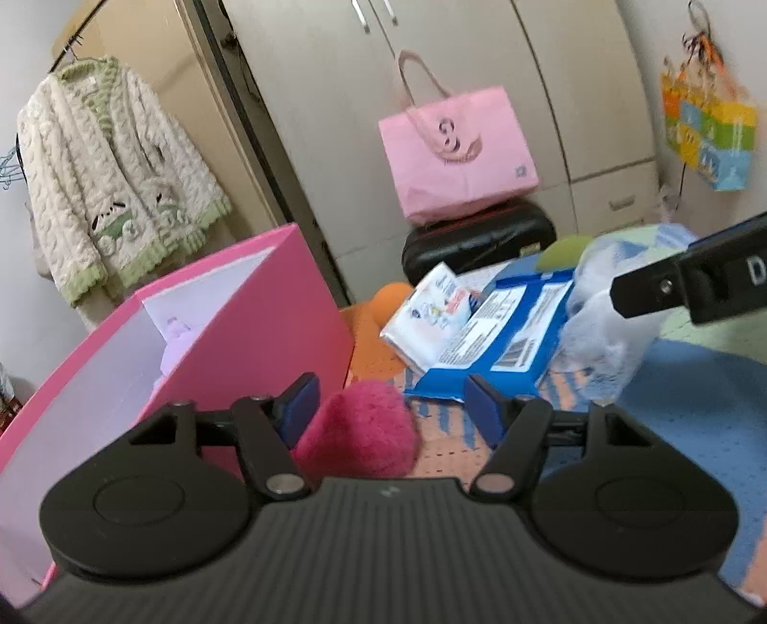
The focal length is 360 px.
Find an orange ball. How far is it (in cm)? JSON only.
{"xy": [392, 295], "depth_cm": 27.7}
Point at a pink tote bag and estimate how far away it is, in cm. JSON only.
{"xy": [459, 157], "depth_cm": 75.6}
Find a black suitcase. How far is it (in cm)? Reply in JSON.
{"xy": [515, 228], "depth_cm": 73.5}
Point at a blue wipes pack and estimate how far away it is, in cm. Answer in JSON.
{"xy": [509, 341], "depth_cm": 20.1}
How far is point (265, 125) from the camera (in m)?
1.055
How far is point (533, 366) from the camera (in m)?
0.171
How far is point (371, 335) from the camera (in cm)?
30.3
